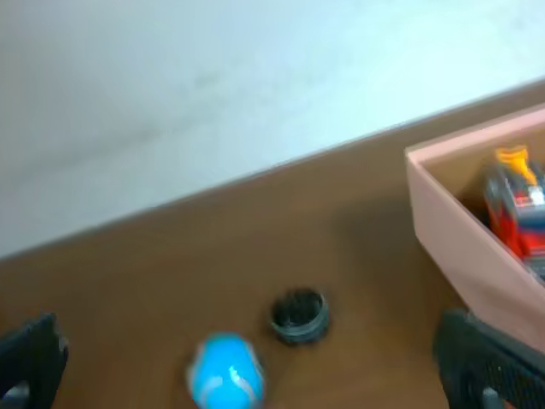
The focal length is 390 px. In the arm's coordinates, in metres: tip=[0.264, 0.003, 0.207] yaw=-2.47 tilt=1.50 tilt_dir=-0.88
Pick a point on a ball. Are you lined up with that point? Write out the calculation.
Ball: pixel (225, 383)
Where the gripper would land if it went straight down: below the picture
Gap right in the picture ≈ -0.077 m
Gap up in the picture ≈ 0.112 m
Picture right, in the arm's axes = (cos(yaw), sin(yaw)) = (cos(-2.47), sin(-2.47)) = (-0.783, -0.622)
Picture up, in the arm's axes = (-sin(yaw), cos(yaw)) = (0.622, -0.783)
Move = gap right · picture right + gap up · picture up = -0.077 · (-0.783, -0.622) + 0.112 · (0.622, -0.783) = (0.130, -0.040) m
Goal = tip + move = (0.264, 0.003) + (0.130, -0.040) = (0.394, -0.037) m
Distance to move = √(0.130² + (-0.040)²) = 0.136 m
Lined up (within 0.02 m)? 0.136 ≥ 0.02, so no
